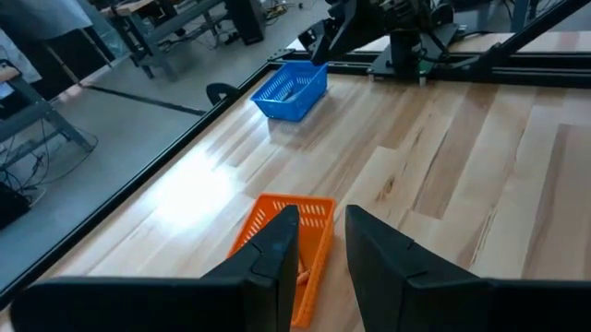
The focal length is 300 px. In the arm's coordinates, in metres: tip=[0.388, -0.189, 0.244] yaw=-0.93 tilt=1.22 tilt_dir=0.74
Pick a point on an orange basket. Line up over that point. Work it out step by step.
Orange basket: at (313, 214)
Spot straight below the gripper: below the image
Offset right in the image ~ -0.049 m
Offset up in the image ~ 0.187 m
Image right, in the arm's axes = (cos(yaw), sin(yaw)) = (cos(-0.93), sin(-0.93)) = (0.598, -0.802)
Image up, in the arm's axes = (-sin(yaw), cos(yaw)) = (0.802, 0.598)
Move = offset right * image right + offset up * image up = -0.049 * (0.598, -0.802) + 0.187 * (0.802, 0.598) = (0.121, 0.151) m
Target = tip + move = (0.388, -0.189) + (0.121, 0.151) = (0.509, -0.038) m
Length of the move = sqrt(0.121**2 + 0.151**2) = 0.193 m
Lined up to begin with (within 0.02 m)? 0.193 >= 0.02, so no
